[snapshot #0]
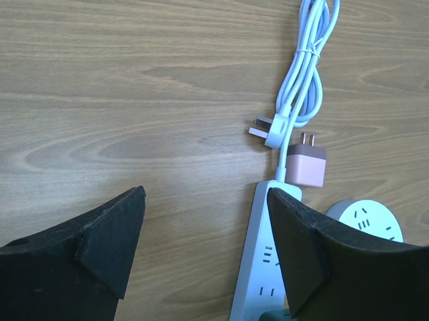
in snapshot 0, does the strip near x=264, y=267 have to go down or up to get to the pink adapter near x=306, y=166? up
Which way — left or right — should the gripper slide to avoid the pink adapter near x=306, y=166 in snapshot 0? left
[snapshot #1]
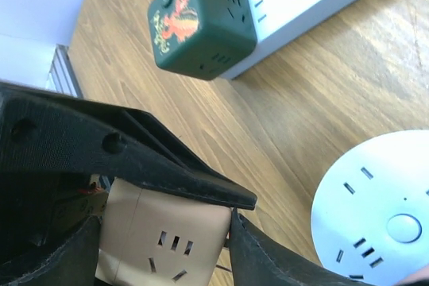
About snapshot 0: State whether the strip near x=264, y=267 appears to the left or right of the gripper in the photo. right
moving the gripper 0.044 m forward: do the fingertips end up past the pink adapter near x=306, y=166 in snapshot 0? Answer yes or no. no
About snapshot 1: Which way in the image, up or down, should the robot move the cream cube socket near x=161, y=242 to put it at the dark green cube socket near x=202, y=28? up
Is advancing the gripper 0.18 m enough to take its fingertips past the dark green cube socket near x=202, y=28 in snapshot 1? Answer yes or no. yes
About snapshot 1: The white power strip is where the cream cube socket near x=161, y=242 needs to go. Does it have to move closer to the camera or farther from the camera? farther
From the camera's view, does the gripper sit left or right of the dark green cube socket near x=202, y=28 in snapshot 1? left
